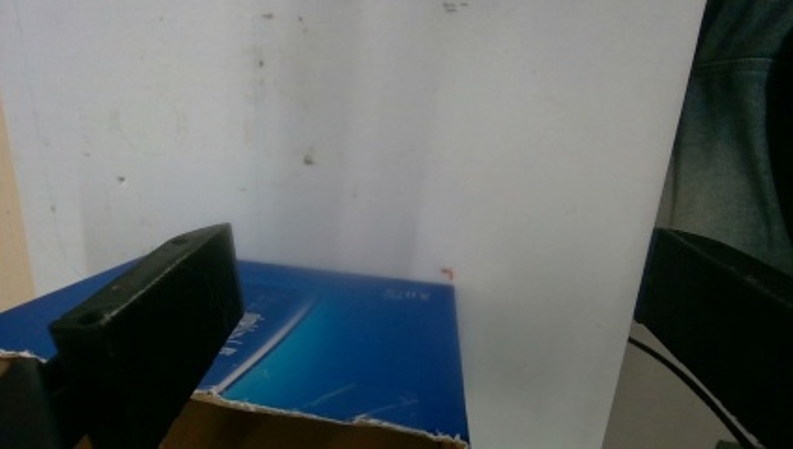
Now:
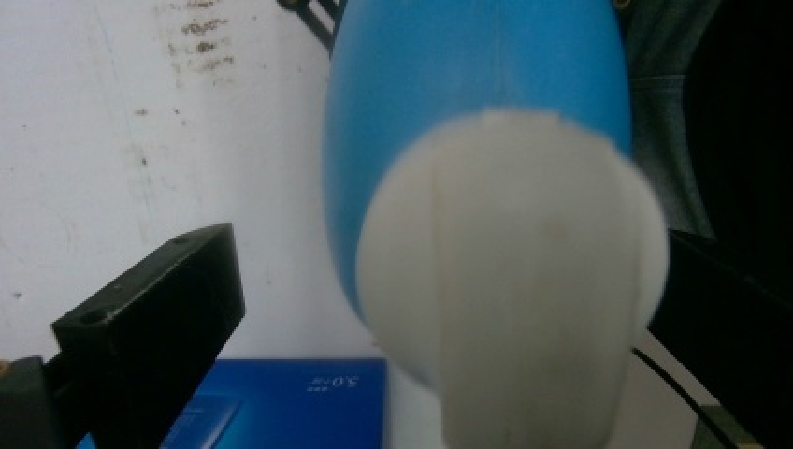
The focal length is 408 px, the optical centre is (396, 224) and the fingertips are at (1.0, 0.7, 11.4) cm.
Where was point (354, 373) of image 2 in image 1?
[425, 290]
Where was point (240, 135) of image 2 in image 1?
[354, 48]
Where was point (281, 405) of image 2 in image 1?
[358, 302]
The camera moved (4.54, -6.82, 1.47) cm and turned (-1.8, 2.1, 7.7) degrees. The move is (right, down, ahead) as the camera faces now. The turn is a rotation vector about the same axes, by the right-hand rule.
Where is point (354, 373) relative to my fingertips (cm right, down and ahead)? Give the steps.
Same point in image 1: (425, 290)
Lens distortion: small
Without the rotation = (425, 290) rotated by (1.8, -2.1, -7.7) degrees = (418, 273)
Disparity in y = 273 - 373 = -100 px
Pixels from centre = 273 - 224 = 49 px
Depth = (focal length * move down - pixels from centre * move ahead) / disparity = (408 * (-6.82) - 49 * 1.47) / (-100) = (-2782.56 - 72.03) / (-100) = -2854.59 / (-100) = 28.5 cm
Right of the camera = (x - centre x) * depth / focal length = (354 - 396) * 28.5 / 408 = -2.9 cm
Down from the camera = (y - centre y) * depth / focal length = (373 - 224) * 28.5 / 408 = 10.4 cm
From the fingertips = (right, down, depth) - fingertips = (-2.9, 10.4, 28.5) - (1.0, 0.7, 11.4) = (-3.9, 9.7, 17.1) cm
Would the fingertips close on that exact spot? no
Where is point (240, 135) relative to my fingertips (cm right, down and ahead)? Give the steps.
Same point in image 1: (354, 48)
Lens distortion: small
Without the rotation = (354, 48) rotated by (1.8, -2.1, -7.7) degrees = (314, 40)
Disparity in y = 40 - 135 = -95 px
Pixels from centre = 40 - 224 = -184 px
Depth = (focal length * move down - pixels from centre * move ahead) / disparity = (408 * (-6.82) - (-184) * 1.47) / (-95) = (-2782.56 - (-270.48)) / (-95) = -2512.08 / (-95) = 26.4 cm
Right of the camera = (x - centre x) * depth / focal length = (240 - 396) * 26.4 / 408 = -10.1 cm
Down from the camera = (y - centre y) * depth / focal length = (135 - 224) * 26.4 / 408 = -5.8 cm
From the fingertips = (right, down, depth) - fingertips = (-10.1, -5.8, 26.4) - (1.0, 0.7, 11.4) = (-11.1, -6.5, 15.0) cm
Would the fingertips close on that exact spot? no
